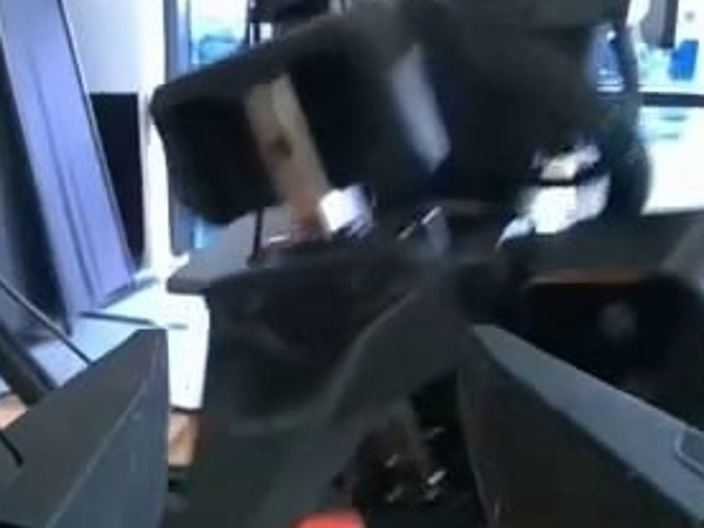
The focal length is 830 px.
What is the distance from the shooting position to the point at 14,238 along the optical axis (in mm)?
2908

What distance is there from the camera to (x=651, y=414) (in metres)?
0.085

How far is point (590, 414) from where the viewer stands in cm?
8.3

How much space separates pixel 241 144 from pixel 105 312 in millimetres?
3406

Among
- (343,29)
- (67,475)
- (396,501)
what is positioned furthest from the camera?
(396,501)

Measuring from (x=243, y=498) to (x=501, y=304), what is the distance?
73 mm

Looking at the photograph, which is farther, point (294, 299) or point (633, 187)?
point (633, 187)

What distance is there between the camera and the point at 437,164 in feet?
0.640

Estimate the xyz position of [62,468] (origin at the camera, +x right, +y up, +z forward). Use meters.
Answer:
(-0.024, -0.017, 0.067)

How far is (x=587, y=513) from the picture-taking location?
0.079 meters

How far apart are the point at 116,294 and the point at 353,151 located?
3.538 m

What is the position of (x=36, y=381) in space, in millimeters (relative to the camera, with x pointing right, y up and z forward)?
(-223, -83, 567)

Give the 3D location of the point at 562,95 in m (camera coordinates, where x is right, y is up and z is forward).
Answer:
(0.049, 0.040, 0.204)

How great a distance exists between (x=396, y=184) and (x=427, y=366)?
1.63 inches

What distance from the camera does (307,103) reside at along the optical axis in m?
0.187

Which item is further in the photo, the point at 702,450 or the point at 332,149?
the point at 332,149

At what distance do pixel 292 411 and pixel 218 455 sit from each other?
0.018 meters

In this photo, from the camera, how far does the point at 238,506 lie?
0.531ft

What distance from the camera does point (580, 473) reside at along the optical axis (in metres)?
0.080

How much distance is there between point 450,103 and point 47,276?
3146 millimetres

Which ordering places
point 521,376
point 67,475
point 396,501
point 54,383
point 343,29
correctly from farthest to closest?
1. point 54,383
2. point 396,501
3. point 343,29
4. point 521,376
5. point 67,475

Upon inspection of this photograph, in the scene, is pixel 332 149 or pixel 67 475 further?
pixel 332 149

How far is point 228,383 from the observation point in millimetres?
191
